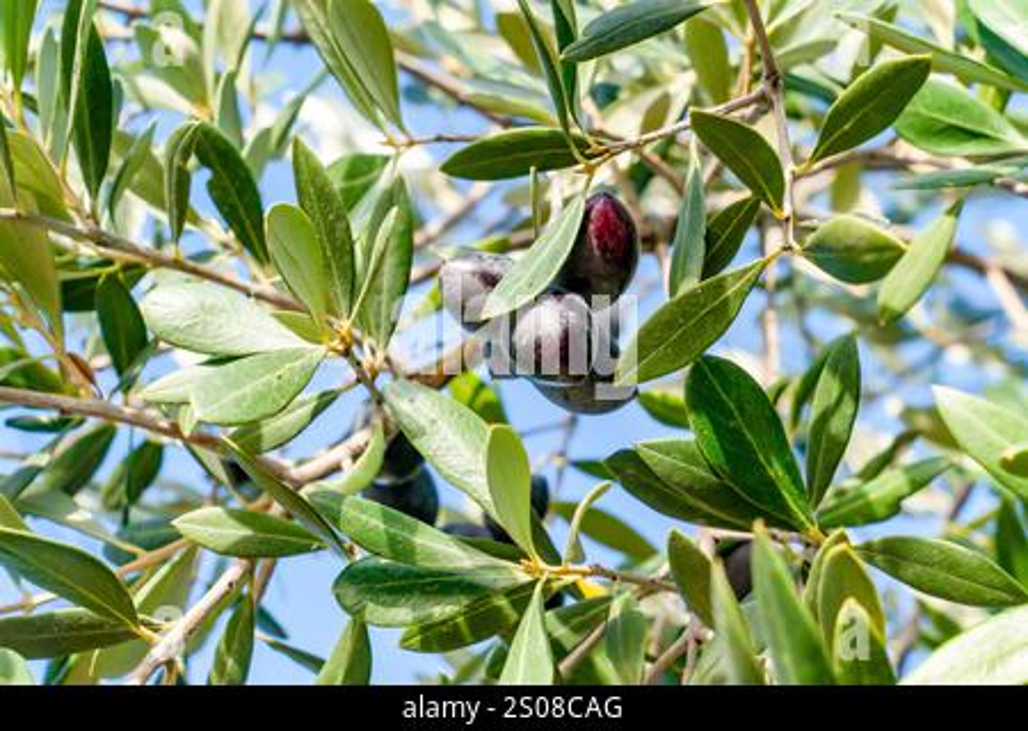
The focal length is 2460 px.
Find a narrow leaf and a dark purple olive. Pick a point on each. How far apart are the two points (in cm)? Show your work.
Narrow leaf: at (745, 439), depth ≈ 49.3 cm
Dark purple olive: at (601, 252), depth ≈ 53.0 cm
Offset across the image ≈ 4.8 cm
Depth offset = 53.0 - 49.3 = 3.7 cm
Total distance = √(offset across the image² + depth offset²) = √(4.8² + 3.7²) = 6.1 cm
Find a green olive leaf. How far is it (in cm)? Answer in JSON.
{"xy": [686, 325], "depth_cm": 47.3}
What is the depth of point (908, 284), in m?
0.503
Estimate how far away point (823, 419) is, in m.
0.514
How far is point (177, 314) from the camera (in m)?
0.500
